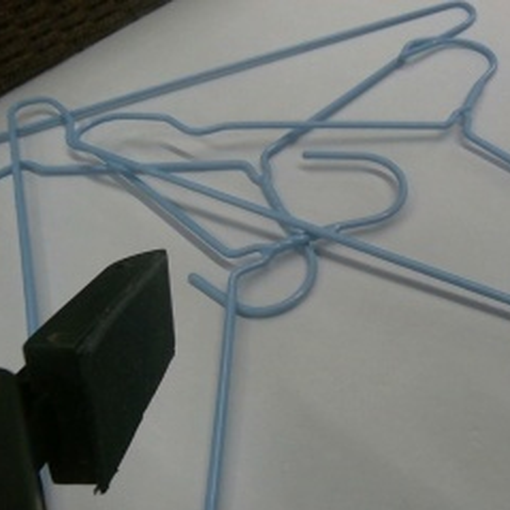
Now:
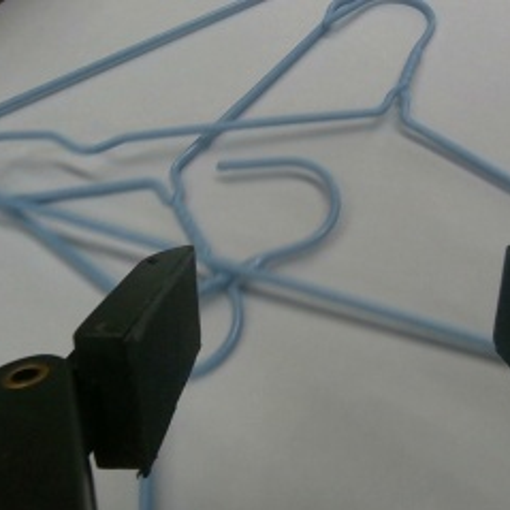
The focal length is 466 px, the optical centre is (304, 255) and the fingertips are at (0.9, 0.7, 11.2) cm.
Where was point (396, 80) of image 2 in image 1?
[461, 103]
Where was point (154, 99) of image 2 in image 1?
[252, 101]
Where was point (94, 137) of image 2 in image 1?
[201, 123]
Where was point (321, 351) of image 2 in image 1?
[382, 305]
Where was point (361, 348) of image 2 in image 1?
[419, 307]
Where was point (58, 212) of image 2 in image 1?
[161, 180]
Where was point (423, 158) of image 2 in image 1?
[481, 165]
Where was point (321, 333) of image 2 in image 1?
[383, 292]
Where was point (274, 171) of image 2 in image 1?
[350, 164]
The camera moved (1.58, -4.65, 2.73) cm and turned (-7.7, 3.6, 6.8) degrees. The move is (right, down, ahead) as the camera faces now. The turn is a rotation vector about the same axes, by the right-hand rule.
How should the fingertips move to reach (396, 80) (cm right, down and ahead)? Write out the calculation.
Same point in image 1: (461, 103)
Lens distortion: small
Corrected for the turn = (461, 103) rotated by (7.7, -3.6, -6.8) degrees = (414, 17)
Shift in y = 17 − 80 = -63 px
Pixels from centre = 17 − 255 = -238 px
Depth = (focal length × move down − pixels from centre × move ahead) / shift = (466 × (-4.65) − (-238) × 2.73) / (-63) = (-2166.9 − (-649.74)) / (-63) = -1517.16 / (-63) = 24.1 cm
Right of the camera = (x − centre x) × depth / focal length = (396 − 304) × 24.1 / 466 = 4.8 cm
Down from the camera = (y − centre y) × depth / focal length = (80 − 255) × 24.1 / 466 = -9.1 cm
From the fingertips = (right, down, depth) − fingertips = (4.8, -9.1, 24.1) − (0.9, 0.7, 11.2) = (3.9, -9.8, 12.9) cm
Between the fingers? no
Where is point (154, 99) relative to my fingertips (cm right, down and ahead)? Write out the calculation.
Same point in image 1: (252, 101)
Lens distortion: small
Corrected for the turn = (252, 101) rotated by (7.7, -3.6, -6.8) degrees = (195, 36)
Shift in y = 36 − 99 = -63 px
Pixels from centre = 36 − 255 = -219 px
Depth = (focal length × move down − pixels from centre × move ahead) / shift = (466 × (-4.65) − (-219) × 2.73) / (-63) = (-2166.9 − (-597.87)) / (-63) = -1569.03 / (-63) = 24.9 cm
Right of the camera = (x − centre x) × depth / focal length = (154 − 304) × 24.9 / 466 = -8.0 cm
Down from the camera = (y − centre y) × depth / focal length = (99 − 255) × 24.9 / 466 = -8.3 cm
From the fingertips = (right, down, depth) − fingertips = (-8.0, -8.3, 24.9) − (0.9, 0.7, 11.2) = (-8.9, -9.0, 13.7) cm
Between the fingers? no
